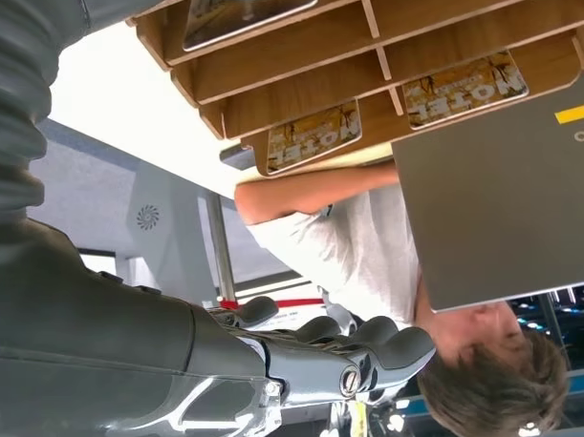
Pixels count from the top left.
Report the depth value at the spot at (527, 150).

It's about 0.300 metres away.

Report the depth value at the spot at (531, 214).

It's about 0.280 metres away.

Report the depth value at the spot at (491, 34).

It's about 0.178 metres away.

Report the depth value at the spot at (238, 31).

It's about 0.137 metres away.

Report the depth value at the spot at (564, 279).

It's about 0.255 metres away.

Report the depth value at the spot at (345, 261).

It's about 0.653 metres away.

